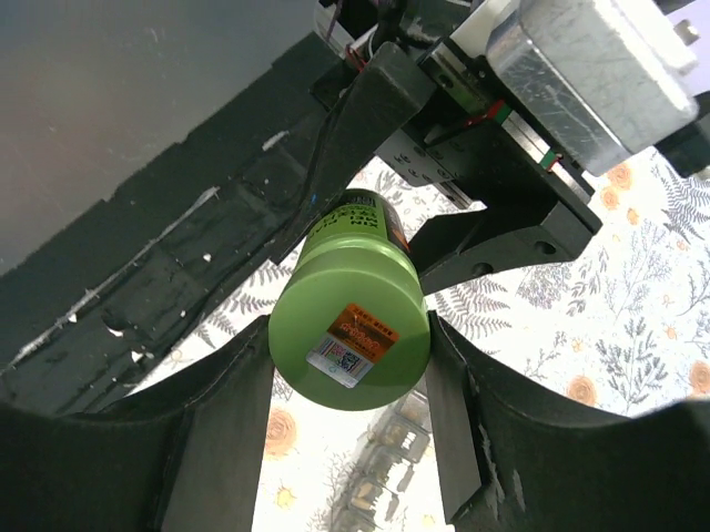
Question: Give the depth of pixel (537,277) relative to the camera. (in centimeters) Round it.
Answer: 48

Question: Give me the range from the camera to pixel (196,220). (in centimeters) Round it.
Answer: 38

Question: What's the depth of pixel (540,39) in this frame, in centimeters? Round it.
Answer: 9

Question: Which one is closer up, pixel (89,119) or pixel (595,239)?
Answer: pixel (89,119)

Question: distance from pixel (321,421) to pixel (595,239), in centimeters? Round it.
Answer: 38

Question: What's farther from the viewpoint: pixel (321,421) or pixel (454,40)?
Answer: pixel (321,421)

